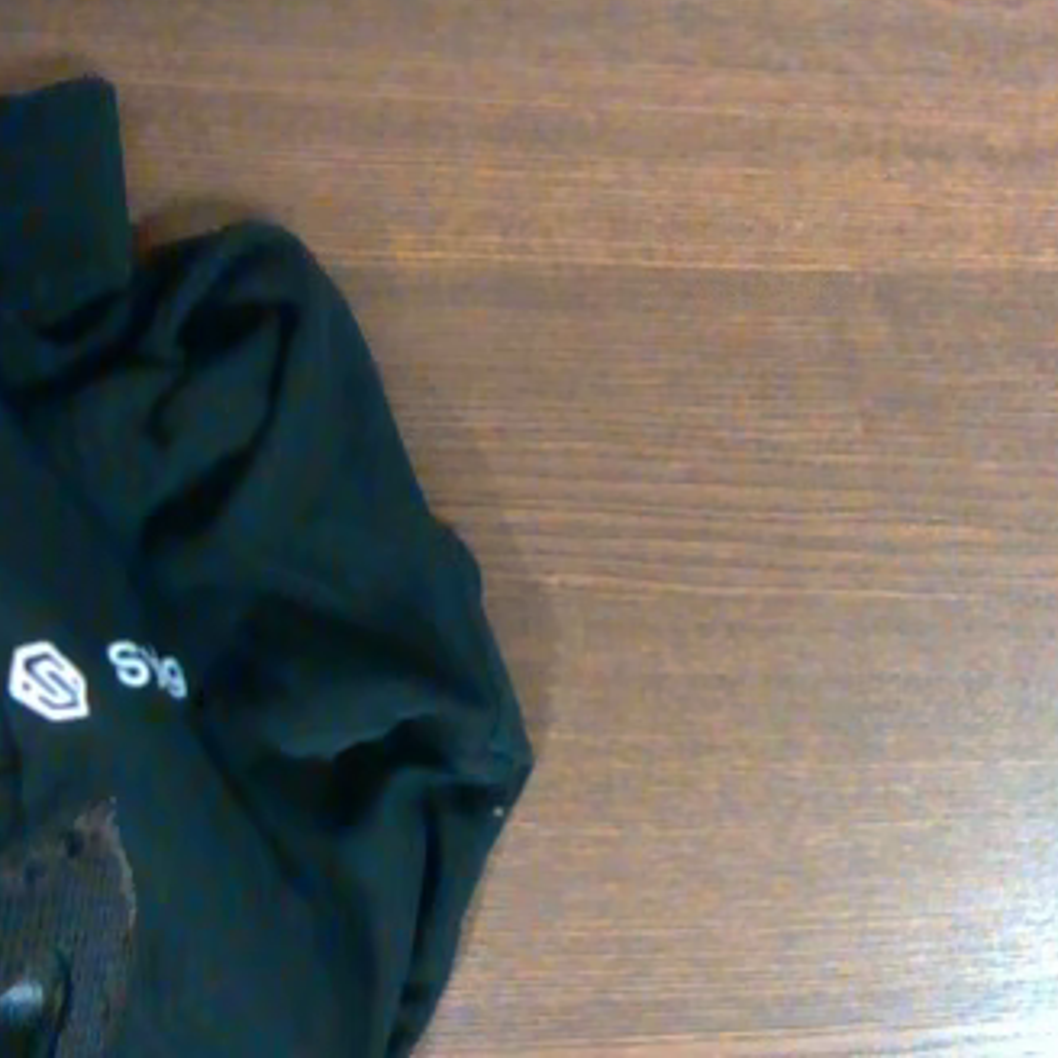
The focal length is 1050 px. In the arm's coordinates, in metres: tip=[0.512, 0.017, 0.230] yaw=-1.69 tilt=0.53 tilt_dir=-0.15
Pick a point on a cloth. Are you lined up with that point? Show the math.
Cloth: pixel (143, 611)
Going straight down, the gripper lands at: (630, 640)
Offset right in the image ≈ -0.131 m
Offset up in the image ≈ 0.010 m
Image right, in the arm's axes = (cos(yaw), sin(yaw)) = (cos(-1.69), sin(-1.69)) = (-0.119, -0.993)
Image up, in the arm's axes = (-sin(yaw), cos(yaw)) = (0.993, -0.119)
Move = offset right · image right + offset up · image up = -0.131 · (-0.119, -0.993) + 0.010 · (0.993, -0.119) = (0.026, 0.129) m
Goal = tip + move = (0.512, 0.017) + (0.026, 0.129) = (0.538, 0.146) m
Distance to move = √(0.026² + 0.129²) = 0.132 m
Lined up (within 0.02 m)? 0.132 ≥ 0.02, so no
